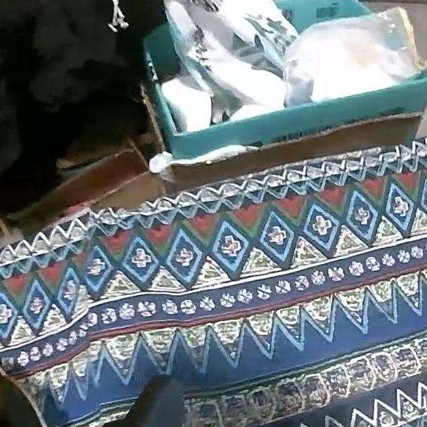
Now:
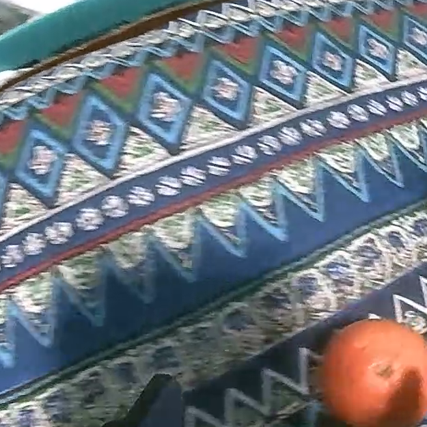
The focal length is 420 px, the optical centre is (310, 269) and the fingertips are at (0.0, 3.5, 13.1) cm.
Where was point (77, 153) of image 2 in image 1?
[305, 237]
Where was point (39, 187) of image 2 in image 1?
[275, 254]
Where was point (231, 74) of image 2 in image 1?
[403, 196]
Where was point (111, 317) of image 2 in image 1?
[306, 347]
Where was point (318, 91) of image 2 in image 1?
out of view
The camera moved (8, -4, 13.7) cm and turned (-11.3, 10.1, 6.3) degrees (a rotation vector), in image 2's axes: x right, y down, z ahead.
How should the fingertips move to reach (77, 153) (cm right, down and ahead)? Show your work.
In image 1: (305, 237)
Lens distortion: too large to triangulate
Estimated depth ≈ 18.0 cm
Right of the camera ≈ -11.6 cm
Down from the camera ≈ -5.8 cm
From the fingertips = (right, down, depth) − fingertips = (-11.6, -5.8, 18.0) − (0.0, 3.5, 13.1) = (-11.6, -9.3, 4.9) cm
Would the fingertips close on that exact spot? no
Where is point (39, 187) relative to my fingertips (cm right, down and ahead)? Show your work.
In image 1: (275, 254)
Lens distortion: too large to triangulate
Estimated depth ≈ 17.4 cm
Right of the camera ≈ -13.5 cm
Down from the camera ≈ -4.0 cm
From the fingertips = (right, down, depth) − fingertips = (-13.5, -4.0, 17.4) − (0.0, 3.5, 13.1) = (-13.5, -7.5, 4.3) cm
Would the fingertips close on that exact spot? no
